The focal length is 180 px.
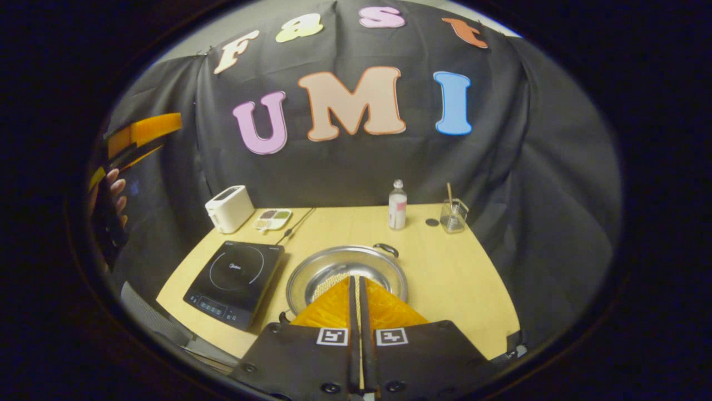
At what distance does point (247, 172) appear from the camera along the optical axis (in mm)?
703

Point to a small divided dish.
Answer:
(271, 218)

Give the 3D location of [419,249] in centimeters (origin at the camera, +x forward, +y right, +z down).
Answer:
(52.0, 19.6, 15.7)

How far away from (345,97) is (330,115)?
0.092 m

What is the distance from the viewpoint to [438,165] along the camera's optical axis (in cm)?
63.6

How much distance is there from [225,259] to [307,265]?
0.928 feet

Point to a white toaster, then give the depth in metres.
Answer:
(228, 207), 0.595 metres

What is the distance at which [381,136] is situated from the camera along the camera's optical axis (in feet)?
1.949

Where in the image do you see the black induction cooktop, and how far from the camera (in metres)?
(234,274), 0.372 metres

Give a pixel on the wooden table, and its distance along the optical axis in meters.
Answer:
[450,273], 0.412 meters

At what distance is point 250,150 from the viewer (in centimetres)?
63.8

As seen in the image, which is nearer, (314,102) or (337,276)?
(337,276)

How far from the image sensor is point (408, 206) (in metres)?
0.752

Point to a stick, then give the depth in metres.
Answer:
(449,195), 0.583 metres

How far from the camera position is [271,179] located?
0.731 meters

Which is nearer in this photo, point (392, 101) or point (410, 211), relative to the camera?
point (392, 101)

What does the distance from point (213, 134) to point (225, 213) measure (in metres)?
0.440

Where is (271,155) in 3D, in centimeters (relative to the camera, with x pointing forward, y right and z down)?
(66.3, -35.7, -23.5)

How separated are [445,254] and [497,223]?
50.2 cm

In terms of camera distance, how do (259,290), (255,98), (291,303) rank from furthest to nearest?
(255,98) > (259,290) > (291,303)

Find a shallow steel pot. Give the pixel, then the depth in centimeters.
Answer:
(334, 266), 44.4 centimeters

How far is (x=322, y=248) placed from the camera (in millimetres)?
565

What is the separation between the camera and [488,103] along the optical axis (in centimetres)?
44.2
